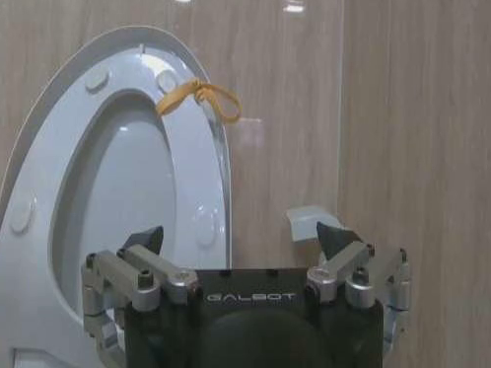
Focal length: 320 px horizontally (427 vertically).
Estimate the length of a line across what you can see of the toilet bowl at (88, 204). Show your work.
True size ~ 37.8 cm
Edges: (3, 185), (229, 236)
Size in pixels = sqrt((229 - 3)**2 + (236 - 185)**2) = 232 px
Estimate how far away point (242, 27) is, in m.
0.712
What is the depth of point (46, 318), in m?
0.488
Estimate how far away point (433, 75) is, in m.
0.385
